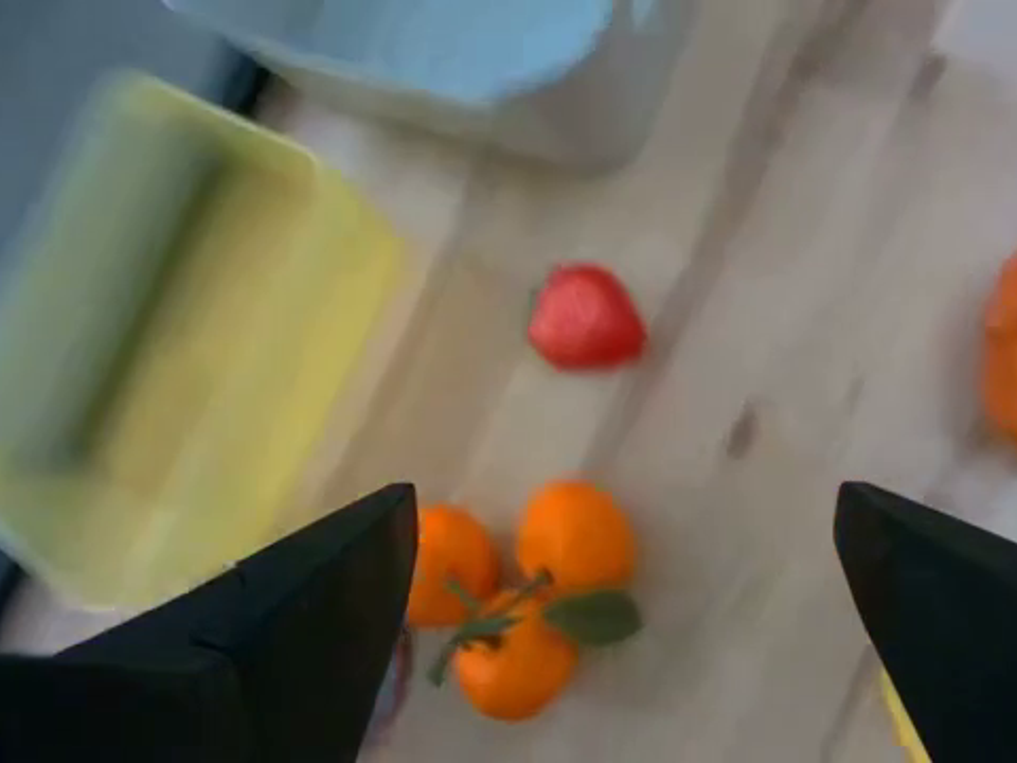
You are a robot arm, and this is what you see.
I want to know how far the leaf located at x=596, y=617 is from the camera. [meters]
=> I'd say 0.226 meters.
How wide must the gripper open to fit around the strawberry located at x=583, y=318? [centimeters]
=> I'd say 4.1 centimeters.
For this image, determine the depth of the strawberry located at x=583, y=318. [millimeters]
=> Around 250 millimeters.
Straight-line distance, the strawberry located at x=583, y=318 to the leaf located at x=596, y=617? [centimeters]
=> roughly 10.4 centimeters
